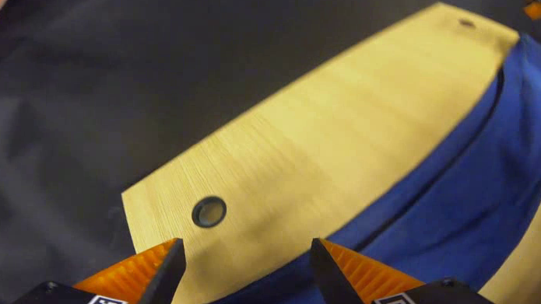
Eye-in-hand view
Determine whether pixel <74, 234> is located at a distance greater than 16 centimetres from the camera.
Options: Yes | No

Yes

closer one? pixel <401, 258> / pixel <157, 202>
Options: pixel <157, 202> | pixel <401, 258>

pixel <401, 258>

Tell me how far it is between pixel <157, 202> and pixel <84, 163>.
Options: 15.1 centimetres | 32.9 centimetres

15.1 centimetres

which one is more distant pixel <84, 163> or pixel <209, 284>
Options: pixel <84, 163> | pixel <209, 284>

pixel <84, 163>

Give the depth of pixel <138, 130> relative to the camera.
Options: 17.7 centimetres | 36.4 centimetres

36.4 centimetres

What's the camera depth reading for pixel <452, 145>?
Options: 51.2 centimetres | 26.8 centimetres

26.8 centimetres

